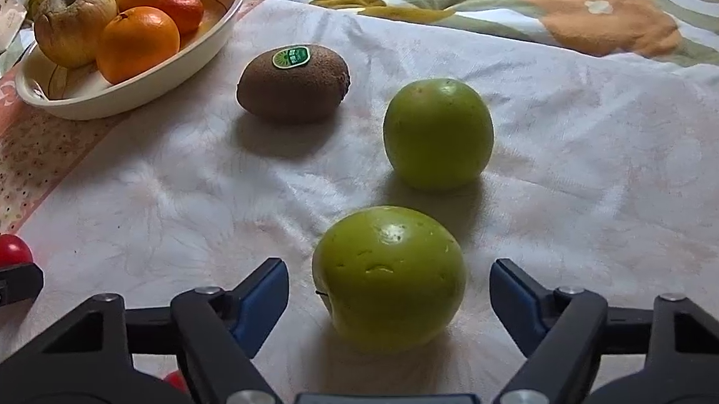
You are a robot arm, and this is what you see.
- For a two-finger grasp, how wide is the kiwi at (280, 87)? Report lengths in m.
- 0.043 m
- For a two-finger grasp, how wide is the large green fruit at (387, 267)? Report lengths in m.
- 0.050 m
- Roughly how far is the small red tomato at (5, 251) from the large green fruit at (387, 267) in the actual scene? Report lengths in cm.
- Roughly 20.2 cm.
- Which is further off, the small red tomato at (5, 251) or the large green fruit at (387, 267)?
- The small red tomato, by depth.
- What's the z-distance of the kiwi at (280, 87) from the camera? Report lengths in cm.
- Somewhere near 24.5 cm.
